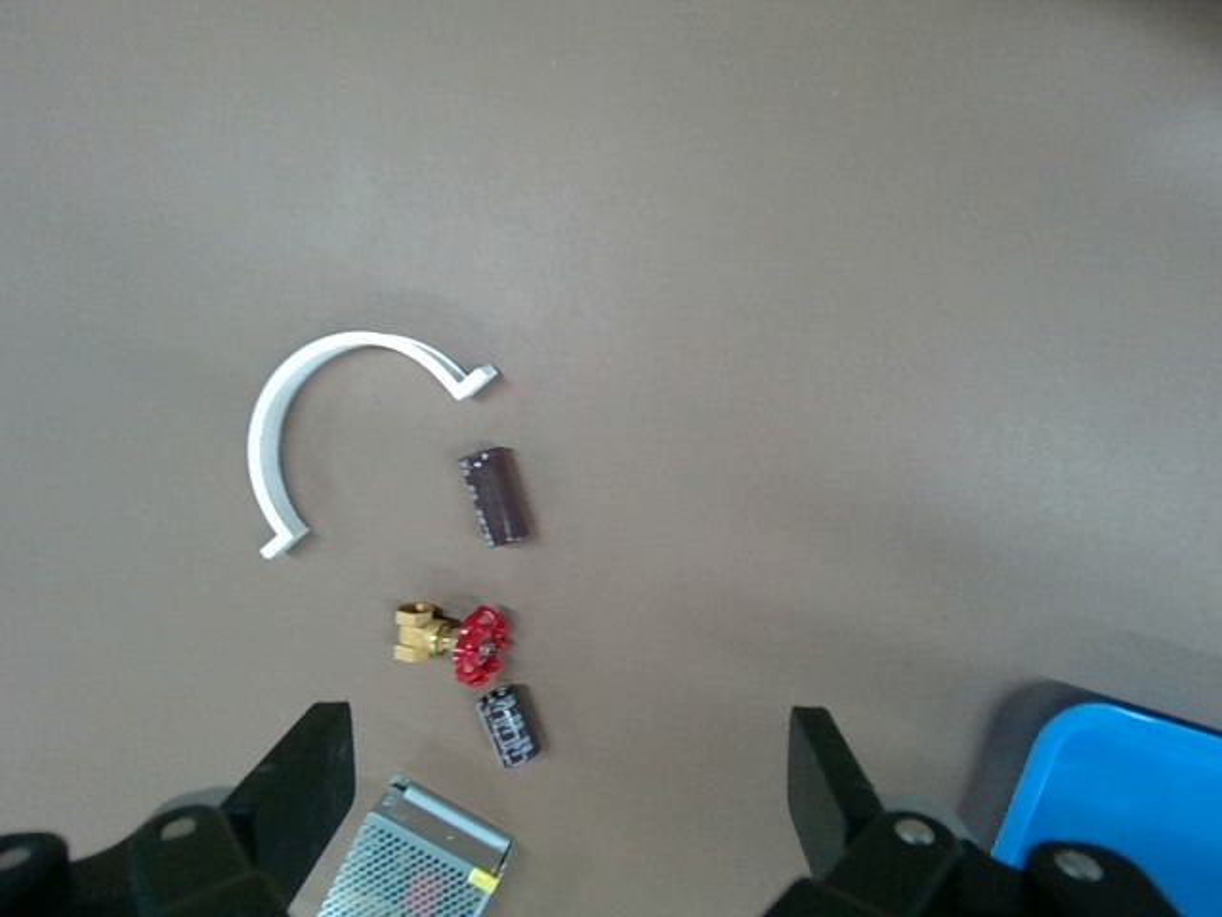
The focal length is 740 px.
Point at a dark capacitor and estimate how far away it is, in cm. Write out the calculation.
Position in the image: (489, 472)
Opposite edges: (482, 449), (513, 542)
Span in pixels = √((513 - 482)² + (542 - 449)²) = 98 px
Real span ≈ 6.3 cm
Depth = focal length · real span / span in pixels = 740 · 6.3 / 98 = 47.6 cm
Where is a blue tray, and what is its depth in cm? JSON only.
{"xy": [1117, 778], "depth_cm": 47.8}
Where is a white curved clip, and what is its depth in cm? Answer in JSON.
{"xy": [273, 402], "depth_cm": 48.6}
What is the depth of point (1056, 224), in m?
0.448
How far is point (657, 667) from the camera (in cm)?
50.3
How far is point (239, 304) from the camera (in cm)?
50.2
